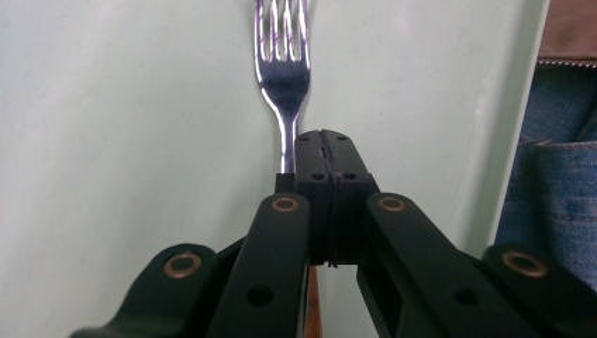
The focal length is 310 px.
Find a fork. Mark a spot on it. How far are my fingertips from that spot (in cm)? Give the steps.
Where the fingertips would meet: pixel (325, 174), depth ≈ 11.2 cm
Fork: pixel (282, 66), depth ≈ 13.6 cm
Forward = object depth - fingertip depth = 13.6 - 11.2 = 2.4 cm
Right of the fingertips ≈ -1.7 cm
Down from the fingertips ≈ -4.7 cm
Total distance = √(forward² + right² + down²) = √(2.4² + (-1.7)² + (-4.7)²) = 5.5 cm
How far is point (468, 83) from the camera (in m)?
0.149
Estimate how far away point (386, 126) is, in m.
0.141
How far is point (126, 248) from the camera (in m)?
0.119
